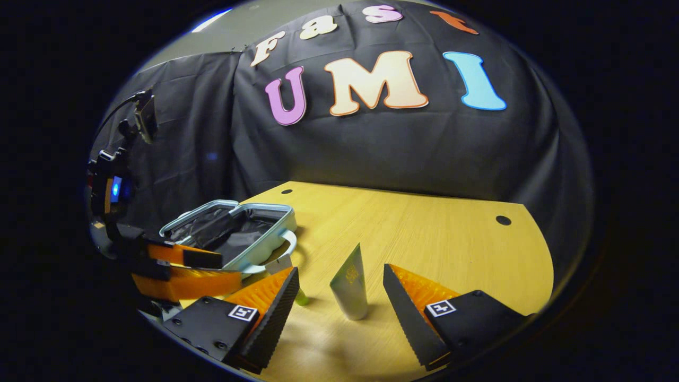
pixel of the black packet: Not in this picture.
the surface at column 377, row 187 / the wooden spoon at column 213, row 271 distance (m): Not in frame.
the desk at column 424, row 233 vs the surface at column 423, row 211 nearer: desk at column 424, row 233
